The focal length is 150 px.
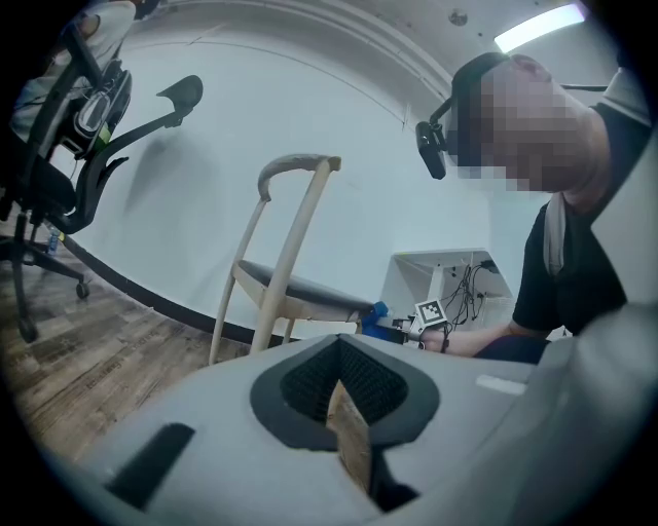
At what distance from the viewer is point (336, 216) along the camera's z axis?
2.981ft

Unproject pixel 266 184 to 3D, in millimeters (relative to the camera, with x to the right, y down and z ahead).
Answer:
(-194, -230, 411)

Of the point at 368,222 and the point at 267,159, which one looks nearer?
the point at 267,159

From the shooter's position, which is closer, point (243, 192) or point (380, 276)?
point (243, 192)

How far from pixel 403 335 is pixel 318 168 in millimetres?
450

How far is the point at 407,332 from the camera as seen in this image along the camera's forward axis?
1.189ft

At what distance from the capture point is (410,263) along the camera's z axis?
43.30 inches

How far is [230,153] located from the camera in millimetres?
670

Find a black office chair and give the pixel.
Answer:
(83, 123)

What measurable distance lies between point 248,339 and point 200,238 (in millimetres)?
567

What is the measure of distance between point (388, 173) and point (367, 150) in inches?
9.34

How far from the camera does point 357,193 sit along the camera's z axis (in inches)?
38.13

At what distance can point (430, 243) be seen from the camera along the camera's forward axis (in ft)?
4.145

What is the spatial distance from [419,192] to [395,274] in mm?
814

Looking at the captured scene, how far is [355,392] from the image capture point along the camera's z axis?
0.085 metres

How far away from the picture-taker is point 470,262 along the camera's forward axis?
59.4cm

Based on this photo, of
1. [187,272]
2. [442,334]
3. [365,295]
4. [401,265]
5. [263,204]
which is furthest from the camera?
[401,265]

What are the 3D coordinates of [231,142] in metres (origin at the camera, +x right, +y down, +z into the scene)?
(-0.578, -0.690, 0.667)
